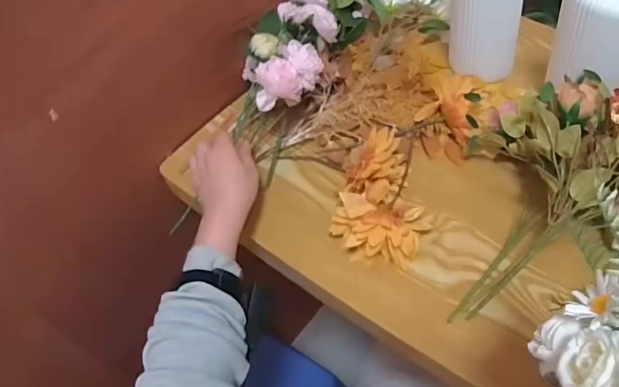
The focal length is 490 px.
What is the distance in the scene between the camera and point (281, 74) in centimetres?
57.0

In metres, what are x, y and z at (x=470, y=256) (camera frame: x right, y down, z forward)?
(0.166, 0.064, 0.480)

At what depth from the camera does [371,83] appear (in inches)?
24.32

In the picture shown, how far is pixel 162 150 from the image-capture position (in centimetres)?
66.5

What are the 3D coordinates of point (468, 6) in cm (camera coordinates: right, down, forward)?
(19.4, -25.0, 57.4)

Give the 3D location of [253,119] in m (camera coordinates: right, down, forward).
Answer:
(-0.079, -0.102, 0.663)

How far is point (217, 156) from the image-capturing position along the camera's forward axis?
54.5cm

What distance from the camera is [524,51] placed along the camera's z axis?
2.314 ft

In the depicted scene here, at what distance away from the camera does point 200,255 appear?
1.486 feet

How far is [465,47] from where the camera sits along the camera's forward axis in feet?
2.040

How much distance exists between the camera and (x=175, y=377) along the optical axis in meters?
0.372

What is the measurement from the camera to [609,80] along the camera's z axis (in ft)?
1.486
